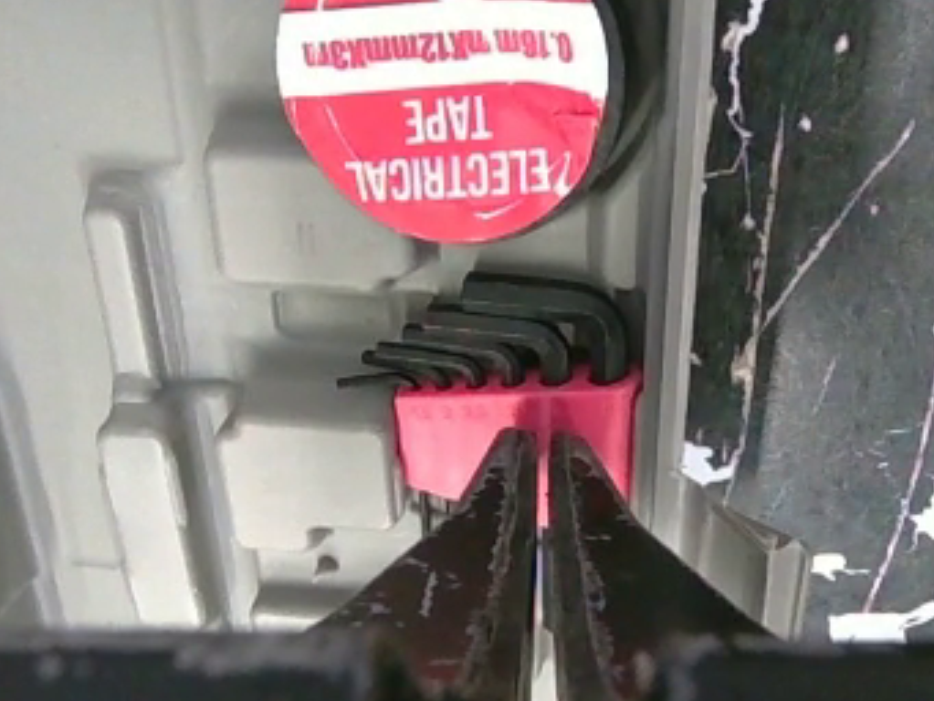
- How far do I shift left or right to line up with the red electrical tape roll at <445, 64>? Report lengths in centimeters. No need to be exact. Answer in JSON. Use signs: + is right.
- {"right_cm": -1}
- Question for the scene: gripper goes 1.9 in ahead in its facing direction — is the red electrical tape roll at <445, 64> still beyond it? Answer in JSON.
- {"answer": false}
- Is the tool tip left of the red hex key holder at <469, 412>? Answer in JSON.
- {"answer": false}
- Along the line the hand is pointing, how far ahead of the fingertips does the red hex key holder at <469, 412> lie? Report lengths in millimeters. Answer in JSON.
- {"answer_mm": 6}
